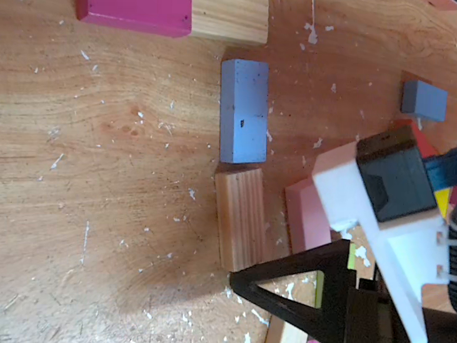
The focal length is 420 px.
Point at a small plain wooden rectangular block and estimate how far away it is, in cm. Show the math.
Position in the image: (241, 184)
Endpoints: (238, 170), (245, 267)
Apparent size = sqrt((245 - 238)^2 + (267 - 170)^2) = 97 px
Actual size: about 6.0 cm
Depth = focal length * actual size / apparent size = 420 * 6.0 / 97 = 26.0 cm
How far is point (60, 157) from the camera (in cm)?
21.0
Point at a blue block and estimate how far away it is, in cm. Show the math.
Position in the image: (244, 75)
Endpoints: (220, 111), (266, 111)
Apparent size = 266 - 220 = 46 px
Actual size: about 3.1 cm
Depth = focal length * actual size / apparent size = 420 * 3.1 / 46 = 28.3 cm
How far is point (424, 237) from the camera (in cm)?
18.8
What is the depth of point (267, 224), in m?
0.300
